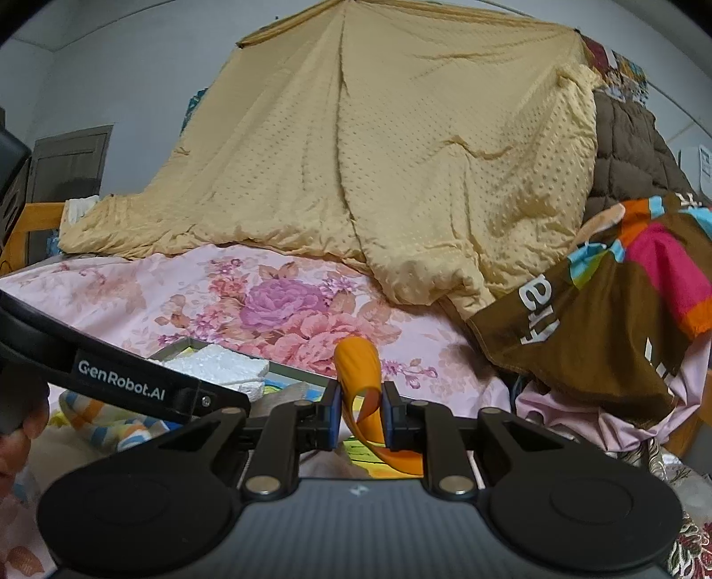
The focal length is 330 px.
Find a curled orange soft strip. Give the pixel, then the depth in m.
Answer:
[358,363], 0.141 m

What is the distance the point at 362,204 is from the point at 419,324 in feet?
0.962

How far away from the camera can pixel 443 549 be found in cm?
4.0

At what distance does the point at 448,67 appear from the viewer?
80.8 centimetres

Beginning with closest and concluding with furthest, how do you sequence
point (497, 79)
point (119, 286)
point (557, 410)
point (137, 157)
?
1. point (557, 410)
2. point (119, 286)
3. point (497, 79)
4. point (137, 157)

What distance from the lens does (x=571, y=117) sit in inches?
19.01

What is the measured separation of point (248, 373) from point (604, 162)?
2.252 feet

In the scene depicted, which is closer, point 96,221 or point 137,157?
point 96,221

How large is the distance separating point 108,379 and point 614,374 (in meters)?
0.410

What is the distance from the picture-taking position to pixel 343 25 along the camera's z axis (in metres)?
0.822

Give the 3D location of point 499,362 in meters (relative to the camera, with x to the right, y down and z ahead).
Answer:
(0.199, 0.075, 0.439)

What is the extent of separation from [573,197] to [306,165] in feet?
1.937

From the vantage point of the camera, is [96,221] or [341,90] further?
[341,90]

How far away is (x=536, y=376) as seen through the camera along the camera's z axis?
0.355 metres

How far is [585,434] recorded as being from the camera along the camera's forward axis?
289 mm

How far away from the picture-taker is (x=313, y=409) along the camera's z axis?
103mm

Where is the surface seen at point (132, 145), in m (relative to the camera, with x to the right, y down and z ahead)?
(-0.991, -0.714, 1.053)

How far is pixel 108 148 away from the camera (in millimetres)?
1065
